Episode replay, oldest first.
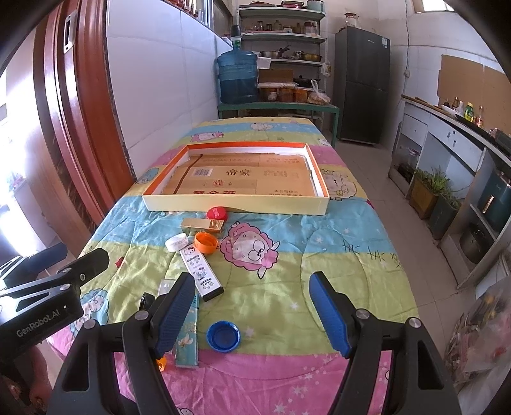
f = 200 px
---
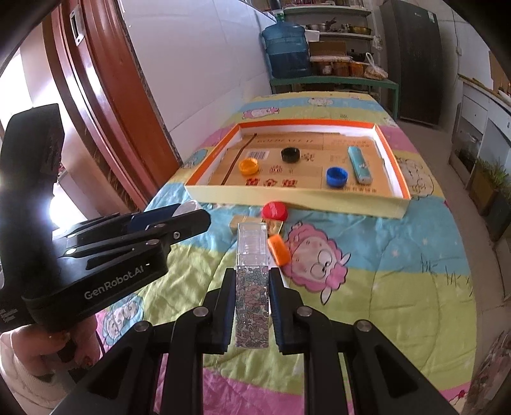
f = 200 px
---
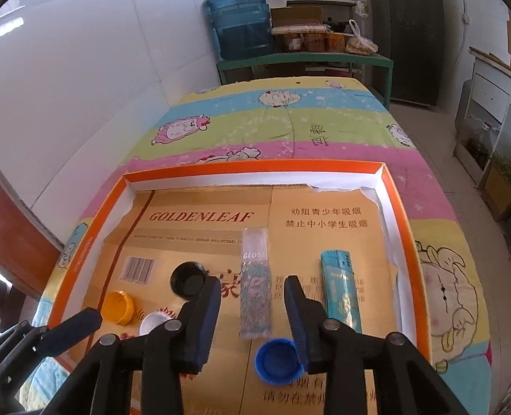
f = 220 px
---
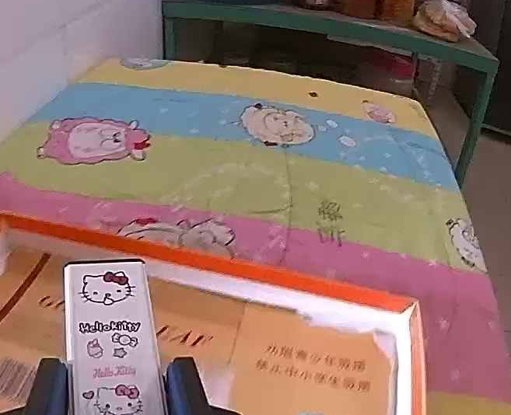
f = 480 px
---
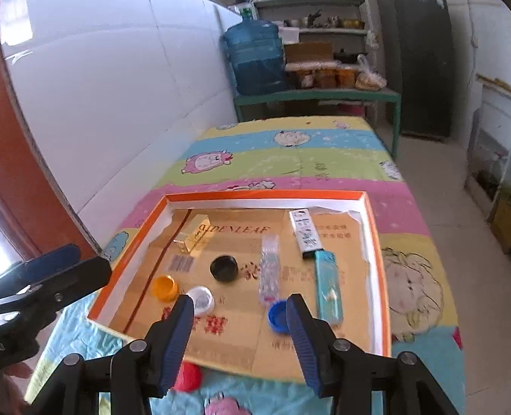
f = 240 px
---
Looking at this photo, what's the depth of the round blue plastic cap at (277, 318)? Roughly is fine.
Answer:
Approx. 20cm.
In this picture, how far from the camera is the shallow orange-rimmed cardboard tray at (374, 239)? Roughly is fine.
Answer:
Approx. 23cm.
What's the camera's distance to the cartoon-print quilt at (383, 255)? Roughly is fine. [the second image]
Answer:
Approx. 17cm.
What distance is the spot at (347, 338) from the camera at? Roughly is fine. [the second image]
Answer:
Approx. 6cm.
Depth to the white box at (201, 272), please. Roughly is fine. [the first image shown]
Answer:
Approx. 21cm.
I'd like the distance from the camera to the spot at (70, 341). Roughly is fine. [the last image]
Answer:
Approx. 20cm.
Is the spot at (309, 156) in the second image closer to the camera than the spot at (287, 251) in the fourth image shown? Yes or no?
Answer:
Yes.
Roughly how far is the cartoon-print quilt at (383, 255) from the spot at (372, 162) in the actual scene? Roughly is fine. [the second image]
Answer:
Approx. 17cm.
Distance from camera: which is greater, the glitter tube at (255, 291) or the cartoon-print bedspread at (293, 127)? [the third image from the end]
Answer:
The cartoon-print bedspread.
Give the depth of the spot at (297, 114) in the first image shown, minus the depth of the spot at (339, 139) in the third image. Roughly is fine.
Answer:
150cm.
